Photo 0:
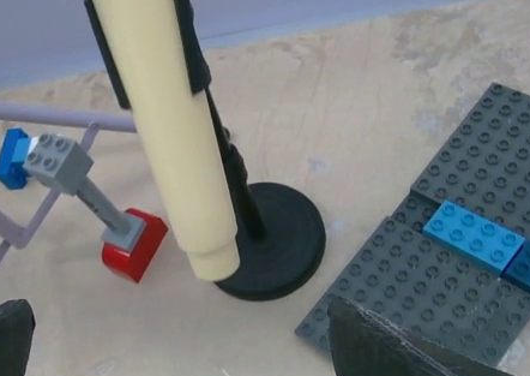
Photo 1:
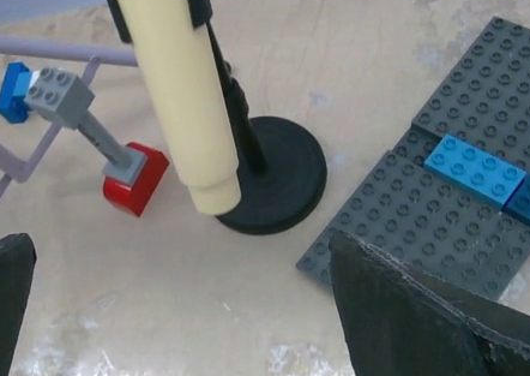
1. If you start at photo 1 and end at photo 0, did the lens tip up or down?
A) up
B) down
A
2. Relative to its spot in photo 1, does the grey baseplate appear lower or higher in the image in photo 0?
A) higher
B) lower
B
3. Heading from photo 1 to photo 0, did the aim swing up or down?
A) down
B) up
B
